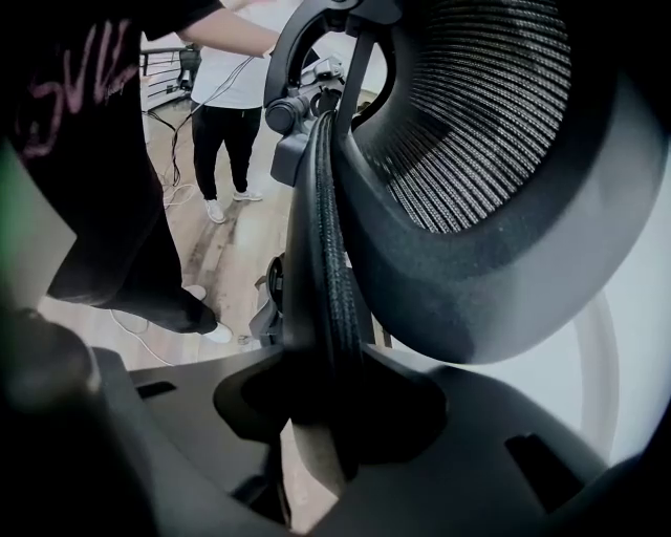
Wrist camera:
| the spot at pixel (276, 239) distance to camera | 127.1 centimetres |
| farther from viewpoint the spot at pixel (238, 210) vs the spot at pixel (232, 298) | the spot at pixel (238, 210) |
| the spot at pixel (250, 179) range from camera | 139.3 centimetres |
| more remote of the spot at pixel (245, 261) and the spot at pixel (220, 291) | the spot at pixel (245, 261) |
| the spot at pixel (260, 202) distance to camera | 134.1 centimetres |
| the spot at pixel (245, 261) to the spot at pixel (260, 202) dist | 63.2 centimetres |
